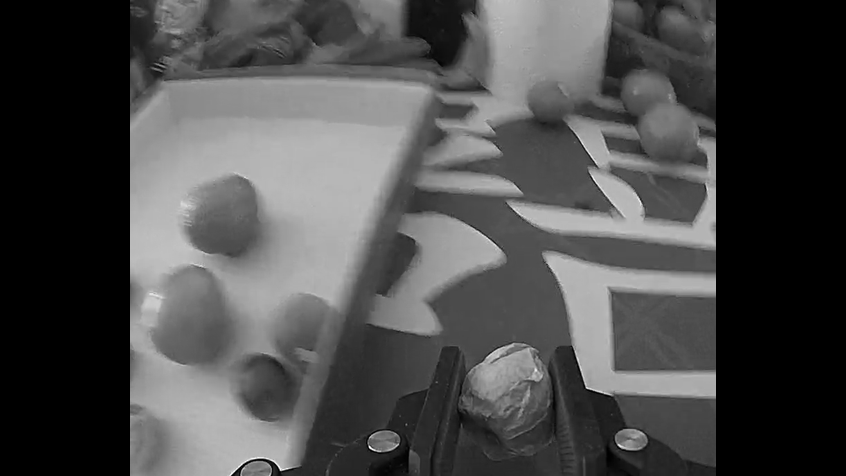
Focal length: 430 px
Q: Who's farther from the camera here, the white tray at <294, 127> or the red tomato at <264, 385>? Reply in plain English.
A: The white tray is further away.
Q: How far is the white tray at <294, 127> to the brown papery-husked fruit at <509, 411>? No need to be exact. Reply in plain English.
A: About 0.21 metres.
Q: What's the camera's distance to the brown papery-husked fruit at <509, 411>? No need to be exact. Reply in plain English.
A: The brown papery-husked fruit at <509, 411> sits about 0.10 metres away.
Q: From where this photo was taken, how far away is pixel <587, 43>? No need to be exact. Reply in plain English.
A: The camera is 0.22 metres from pixel <587, 43>.
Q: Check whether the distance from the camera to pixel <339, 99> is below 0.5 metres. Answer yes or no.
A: Yes
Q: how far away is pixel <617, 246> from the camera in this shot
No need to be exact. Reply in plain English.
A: Close to 0.18 metres.
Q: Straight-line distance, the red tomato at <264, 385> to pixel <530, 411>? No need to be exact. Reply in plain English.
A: approx 0.08 metres
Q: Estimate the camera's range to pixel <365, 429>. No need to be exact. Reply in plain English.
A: Looks like 0.13 metres.
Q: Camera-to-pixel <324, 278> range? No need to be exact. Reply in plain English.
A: Close to 0.17 metres.
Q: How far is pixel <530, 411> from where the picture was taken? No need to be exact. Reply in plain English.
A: The camera is 0.10 metres from pixel <530, 411>.
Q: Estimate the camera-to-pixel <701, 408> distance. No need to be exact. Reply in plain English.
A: Maybe 0.12 metres.
